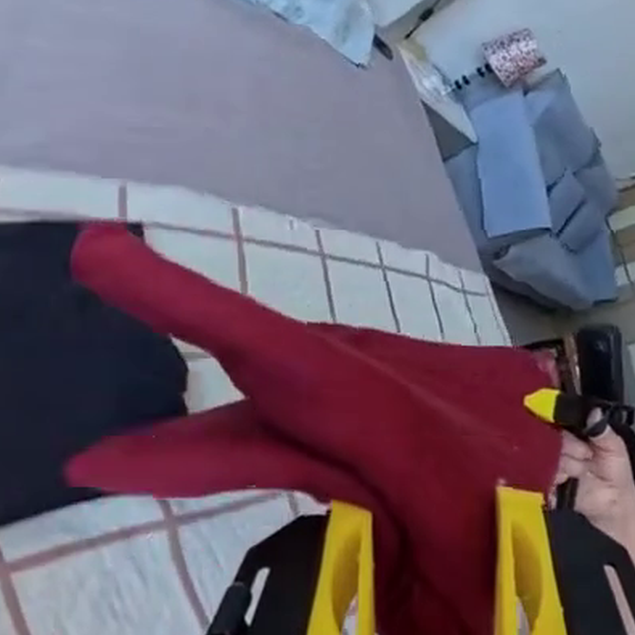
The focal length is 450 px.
the spot at pixel (383, 221) z distance from camera: 984 millimetres
the spot at pixel (94, 433) observed depth: 376 millimetres
true distance the spot at pixel (383, 221) to the spot at pixel (360, 131): 284 millimetres
depth to the spot at pixel (484, 190): 1991 millimetres
